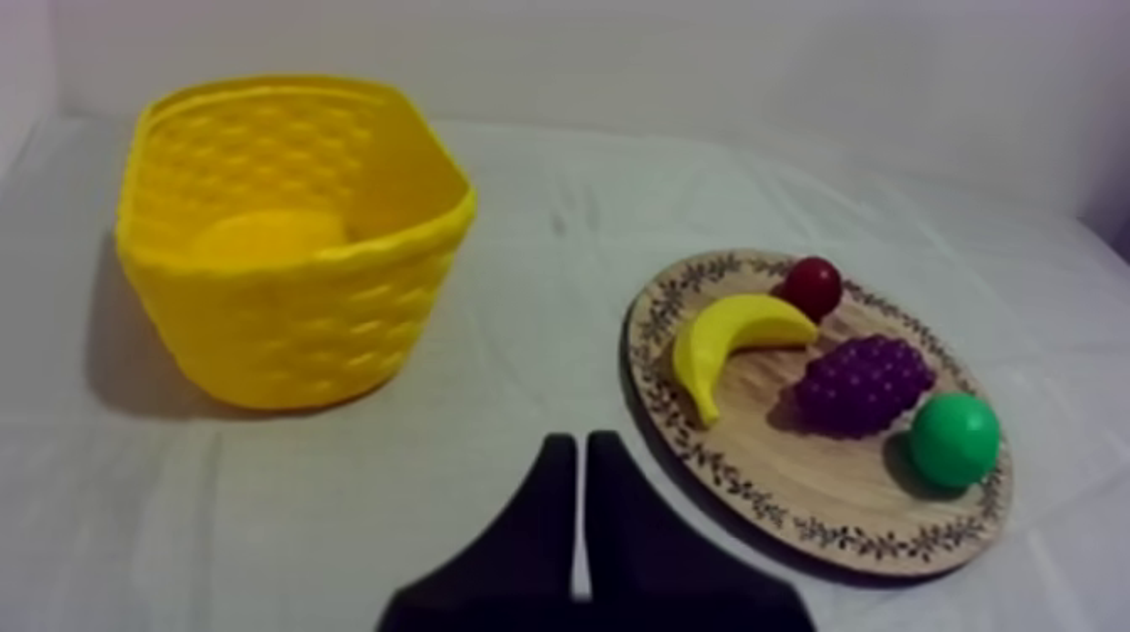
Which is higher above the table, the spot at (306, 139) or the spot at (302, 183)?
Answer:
the spot at (306, 139)
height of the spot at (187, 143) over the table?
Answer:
7.6cm
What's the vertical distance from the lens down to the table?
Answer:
28.4cm
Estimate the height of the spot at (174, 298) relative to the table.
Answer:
9.6cm
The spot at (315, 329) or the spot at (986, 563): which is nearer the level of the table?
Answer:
the spot at (986, 563)
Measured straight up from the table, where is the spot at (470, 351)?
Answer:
0.0cm
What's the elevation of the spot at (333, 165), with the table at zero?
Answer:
4.2cm
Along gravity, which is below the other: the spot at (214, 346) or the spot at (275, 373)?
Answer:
the spot at (275, 373)
